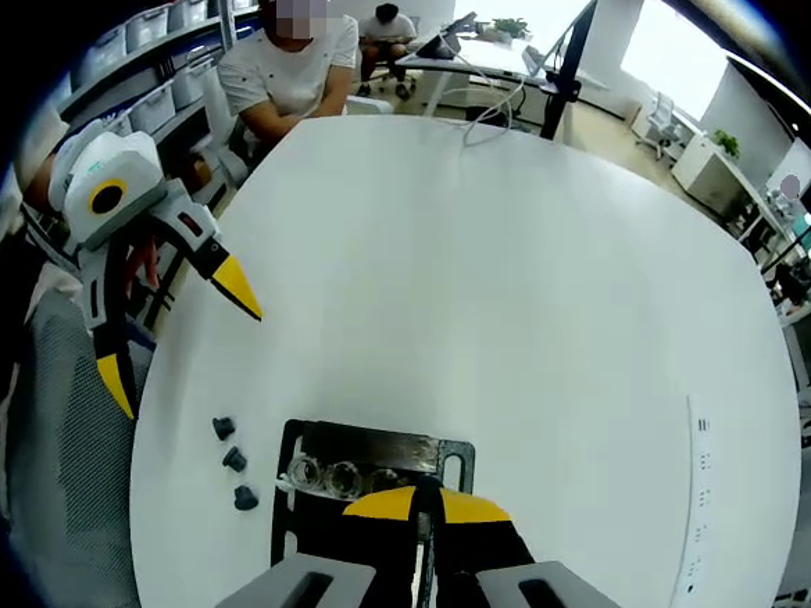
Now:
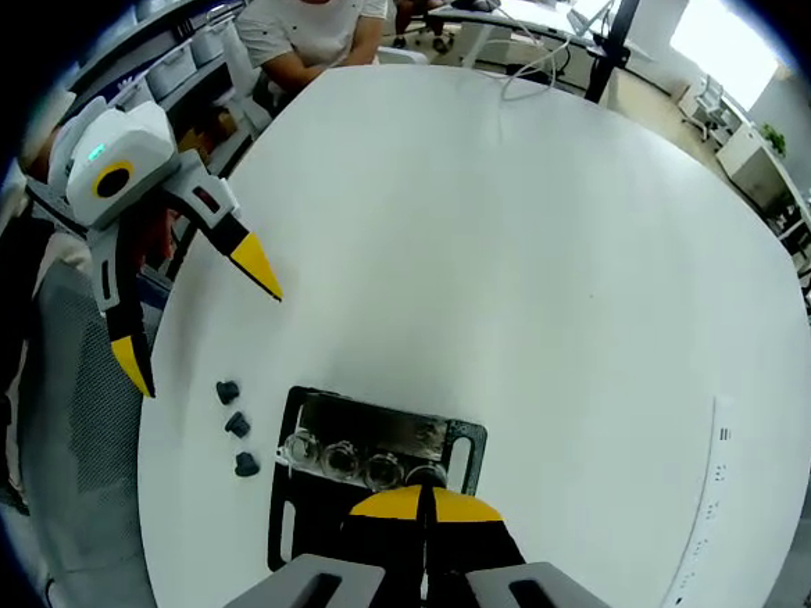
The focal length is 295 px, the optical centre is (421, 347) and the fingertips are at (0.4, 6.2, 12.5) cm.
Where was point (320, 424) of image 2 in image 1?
[318, 448]
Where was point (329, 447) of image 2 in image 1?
[332, 467]
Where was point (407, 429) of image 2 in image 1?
[402, 446]
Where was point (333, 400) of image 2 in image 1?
[328, 427]
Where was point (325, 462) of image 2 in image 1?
[328, 483]
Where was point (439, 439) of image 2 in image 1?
[433, 452]
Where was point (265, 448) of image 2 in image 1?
[264, 481]
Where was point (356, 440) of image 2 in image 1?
[355, 460]
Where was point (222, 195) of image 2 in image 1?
[205, 220]
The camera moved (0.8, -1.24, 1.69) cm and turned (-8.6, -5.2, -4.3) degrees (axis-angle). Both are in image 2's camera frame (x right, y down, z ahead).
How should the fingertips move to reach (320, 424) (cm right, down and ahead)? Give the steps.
Match in image 1: (318, 448)
Lens distortion: too large to triangulate
Depth by eye ≈ 14.7 cm
Right of the camera ≈ -5.4 cm
Down from the camera ≈ 4.1 cm
From the fingertips = (right, down, depth) − fingertips = (-5.4, 4.1, 14.7) − (0.4, 6.2, 12.5) = (-5.8, -2.1, 2.2) cm
Between the fingers? no
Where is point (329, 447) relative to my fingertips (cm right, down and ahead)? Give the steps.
Match in image 1: (332, 467)
Lens distortion: too large to triangulate
Depth by eye ≈ 14.0 cm
Right of the camera ≈ -4.7 cm
Down from the camera ≈ 5.1 cm
From the fingertips = (right, down, depth) − fingertips = (-4.7, 5.1, 14.0) − (0.4, 6.2, 12.5) = (-5.1, -1.1, 1.5) cm
Between the fingers? no
